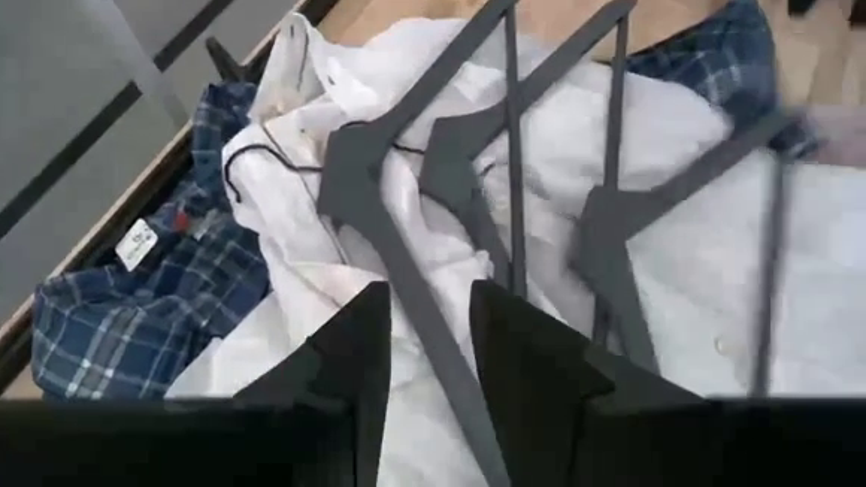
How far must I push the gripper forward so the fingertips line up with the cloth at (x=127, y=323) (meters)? 0.226
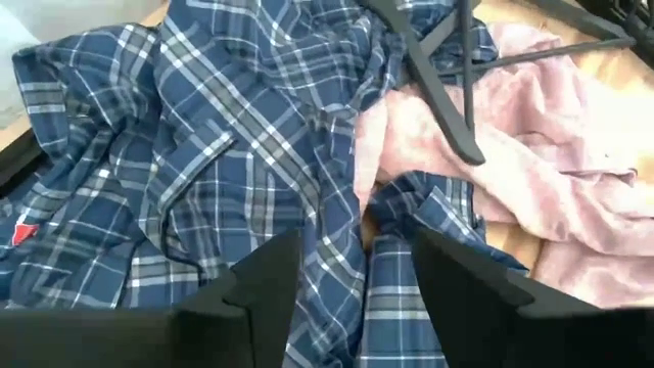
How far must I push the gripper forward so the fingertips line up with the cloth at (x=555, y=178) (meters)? 0.239
